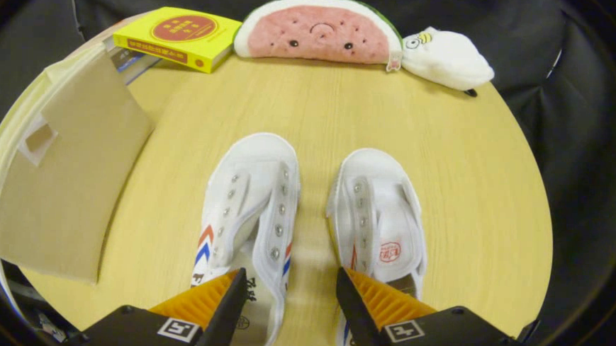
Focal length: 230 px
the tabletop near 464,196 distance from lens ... 247 mm
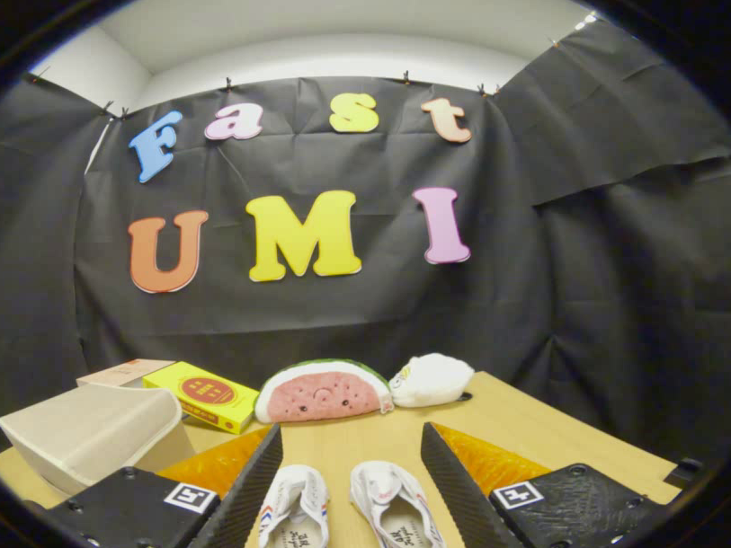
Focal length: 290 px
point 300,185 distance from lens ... 950 mm
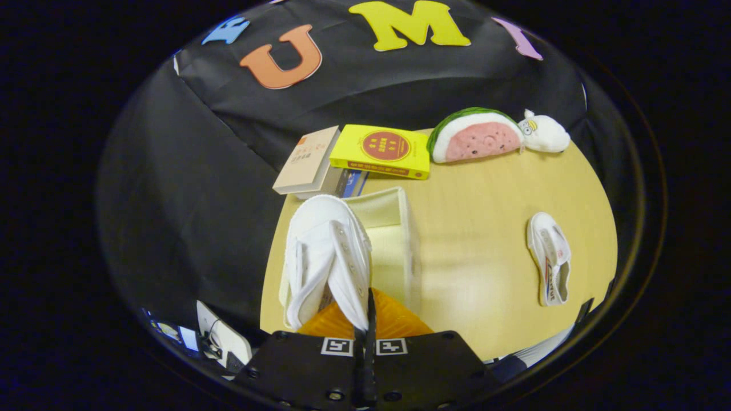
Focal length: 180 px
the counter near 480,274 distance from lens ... 313 mm
